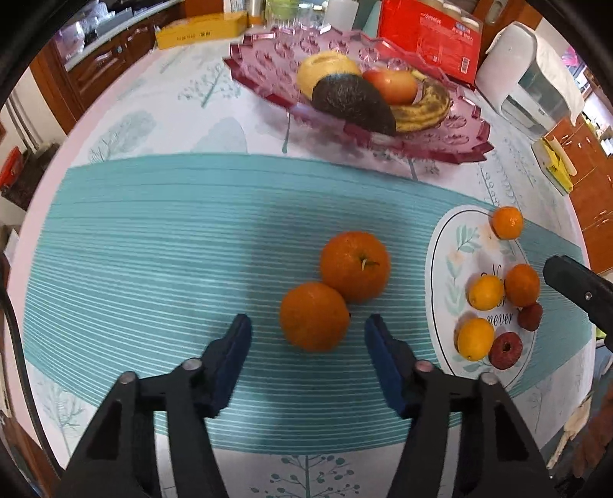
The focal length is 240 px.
Estimate depth: the tablecloth at (x=153, y=238). In cm, please. Reply in plain English.
It's 15.3cm away.
I want to know how far the avocado at (x=353, y=102) is from the camera. In cm, please. Reply in plain English.
Close to 14.8cm.
I want to know how far the printed plate circle at (x=441, y=268) is from the camera. In cm, please. Reply in plain English.
I'd say 17.6cm.
